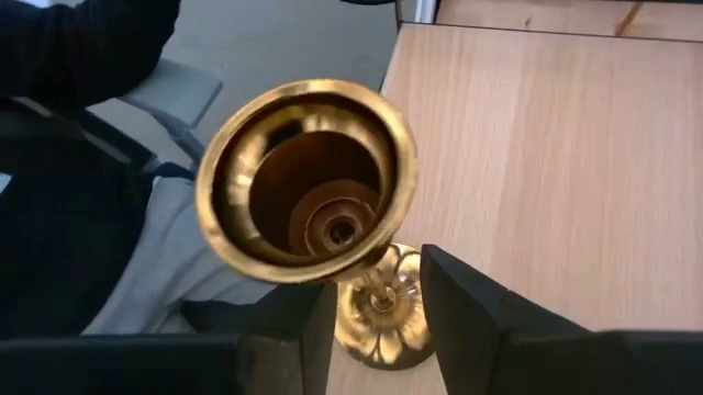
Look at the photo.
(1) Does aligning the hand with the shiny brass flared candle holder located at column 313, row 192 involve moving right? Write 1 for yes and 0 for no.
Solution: 0
